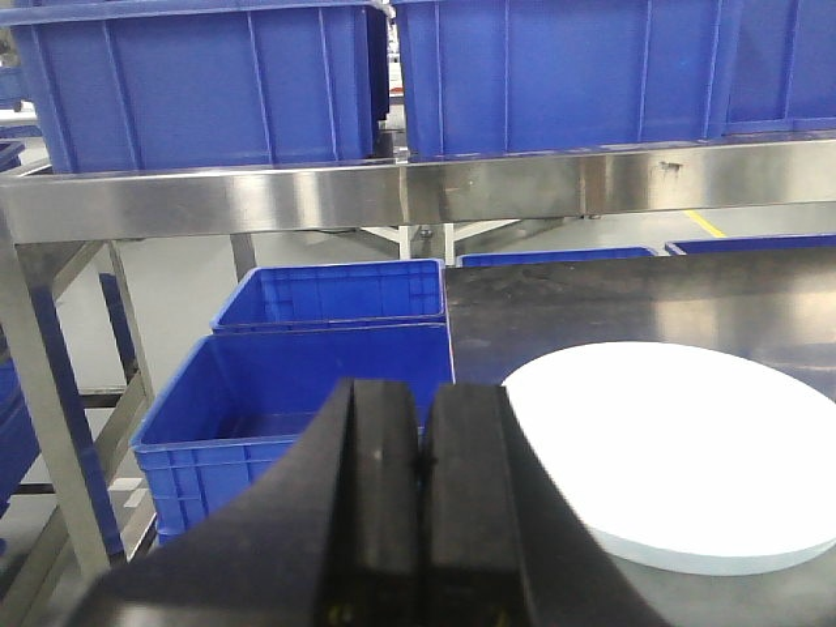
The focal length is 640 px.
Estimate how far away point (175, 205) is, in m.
0.616
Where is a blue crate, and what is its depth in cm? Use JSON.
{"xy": [248, 391], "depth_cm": 116.4}
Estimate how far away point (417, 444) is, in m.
0.101
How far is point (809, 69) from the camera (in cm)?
72.4
